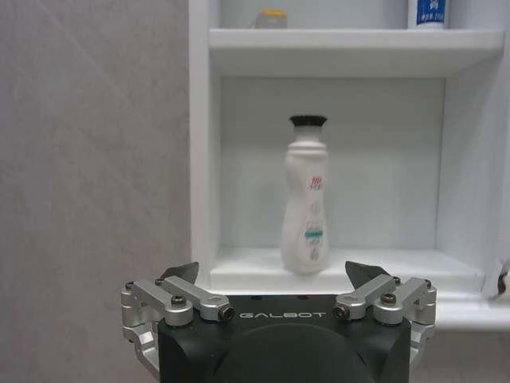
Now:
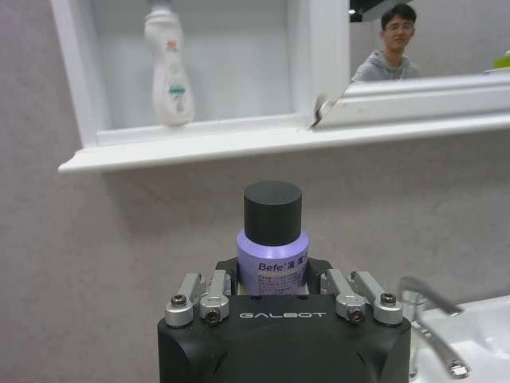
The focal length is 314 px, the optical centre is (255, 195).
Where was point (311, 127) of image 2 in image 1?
[490, 299]
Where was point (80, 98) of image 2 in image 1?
[201, 235]
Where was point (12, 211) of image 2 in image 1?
[101, 322]
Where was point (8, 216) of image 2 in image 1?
[96, 326]
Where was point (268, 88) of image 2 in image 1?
[411, 219]
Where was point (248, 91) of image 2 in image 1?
[385, 219]
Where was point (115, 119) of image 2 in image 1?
[227, 238]
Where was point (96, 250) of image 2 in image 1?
hidden
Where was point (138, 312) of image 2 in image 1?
out of view
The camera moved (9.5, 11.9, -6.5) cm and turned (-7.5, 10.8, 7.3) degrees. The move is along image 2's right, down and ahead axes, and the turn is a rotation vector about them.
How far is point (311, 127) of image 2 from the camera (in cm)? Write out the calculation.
Match in image 1: (490, 299)
Lens distortion: small
Without the rotation = (490, 299) rotated by (7.5, -10.8, -7.3) degrees = (411, 224)
Parallax in x = 411 - 311 = 100 px
Pixels from centre = 411 - 255 = 156 px
Depth = (focal length · move right - pixels from centre · move ahead) / parallax = (314 · 9.5 - 156 · (-6.5)) / 100 = (2983 - (-1014)) / 100 = 3997 / 100 = 40.0 cm
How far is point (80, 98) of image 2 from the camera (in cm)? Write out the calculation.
Match in image 1: (201, 235)
Lens distortion: small
Without the rotation = (201, 235) rotated by (7.5, -10.8, -7.3) degrees = (141, 205)
Parallax in y = 205 - 98 = 107 px
Pixels from centre = 205 - 195 = 10 px
Depth = (focal length · move down - pixels from centre · move ahead) / parallax = (314 · 11.9 - 10 · (-6.5)) / 107 = (3736.6 - (-65)) / 107 = 3801.6 / 107 = 35.5 cm
